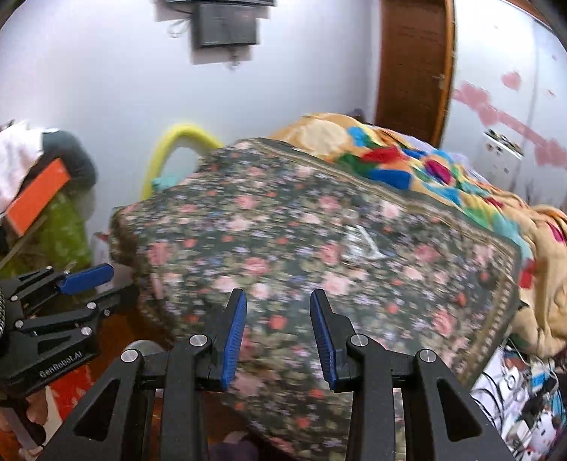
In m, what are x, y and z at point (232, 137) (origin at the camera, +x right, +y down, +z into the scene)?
(-0.327, -0.606, 1.398)

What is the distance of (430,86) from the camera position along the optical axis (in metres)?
1.776

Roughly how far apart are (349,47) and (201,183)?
7.189ft

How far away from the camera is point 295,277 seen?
421mm

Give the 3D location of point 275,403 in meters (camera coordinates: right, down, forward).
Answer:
(-0.010, 0.271, 0.288)

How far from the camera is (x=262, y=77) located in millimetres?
1296

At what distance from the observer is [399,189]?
0.558m

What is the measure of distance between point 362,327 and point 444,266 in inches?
9.37

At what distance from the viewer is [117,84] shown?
0.710 meters

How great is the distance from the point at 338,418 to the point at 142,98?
1.352 meters

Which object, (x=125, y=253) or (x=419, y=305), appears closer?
(x=419, y=305)

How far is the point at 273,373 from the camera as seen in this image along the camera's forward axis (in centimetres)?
30.1

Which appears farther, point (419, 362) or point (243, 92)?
point (243, 92)

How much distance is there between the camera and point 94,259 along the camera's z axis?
0.789m

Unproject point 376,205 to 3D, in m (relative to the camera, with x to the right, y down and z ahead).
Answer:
(0.228, -0.063, 0.535)

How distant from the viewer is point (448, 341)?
0.979 feet

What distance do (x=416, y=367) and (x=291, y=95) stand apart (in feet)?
6.090

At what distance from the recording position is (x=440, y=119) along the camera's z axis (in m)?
1.482

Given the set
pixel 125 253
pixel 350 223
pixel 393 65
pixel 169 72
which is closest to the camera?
pixel 350 223

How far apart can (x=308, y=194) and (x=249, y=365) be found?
0.442m

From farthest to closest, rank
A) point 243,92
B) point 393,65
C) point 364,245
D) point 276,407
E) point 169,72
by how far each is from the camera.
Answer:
point 393,65 > point 243,92 > point 169,72 > point 364,245 > point 276,407

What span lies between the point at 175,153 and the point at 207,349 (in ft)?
4.298

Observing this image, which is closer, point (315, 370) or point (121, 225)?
point (315, 370)
